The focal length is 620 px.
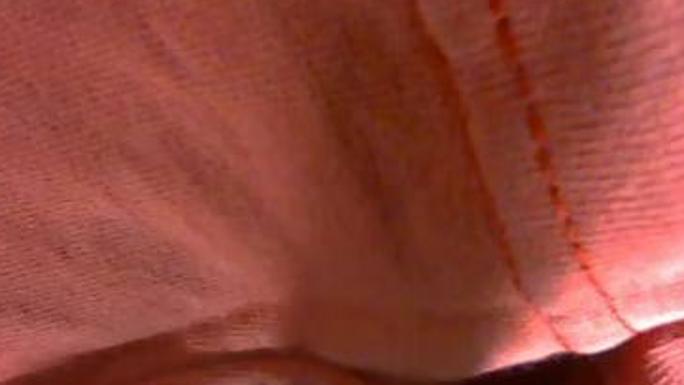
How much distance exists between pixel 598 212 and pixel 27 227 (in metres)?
0.073

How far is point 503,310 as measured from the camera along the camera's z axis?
2.97 inches

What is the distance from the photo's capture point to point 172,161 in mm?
79

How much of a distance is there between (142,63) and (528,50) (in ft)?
0.140

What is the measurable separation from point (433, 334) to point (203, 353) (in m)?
0.037

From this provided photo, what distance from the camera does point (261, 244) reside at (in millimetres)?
85

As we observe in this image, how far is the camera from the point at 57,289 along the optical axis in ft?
0.295

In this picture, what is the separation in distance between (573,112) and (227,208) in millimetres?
45

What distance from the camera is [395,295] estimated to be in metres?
0.082

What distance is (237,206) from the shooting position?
0.268ft

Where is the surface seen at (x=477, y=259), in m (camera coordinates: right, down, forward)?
(0.016, 0.008, 0.074)

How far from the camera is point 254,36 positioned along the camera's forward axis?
0.224 ft

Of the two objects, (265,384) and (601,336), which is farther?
(265,384)

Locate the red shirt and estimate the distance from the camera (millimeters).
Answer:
(237,114), 75 millimeters

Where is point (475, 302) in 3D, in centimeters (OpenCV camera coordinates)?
(1.7, 1.4, 7.7)

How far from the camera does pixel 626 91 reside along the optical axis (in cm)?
6.0

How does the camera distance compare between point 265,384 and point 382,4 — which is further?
point 265,384

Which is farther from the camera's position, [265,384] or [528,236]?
[265,384]
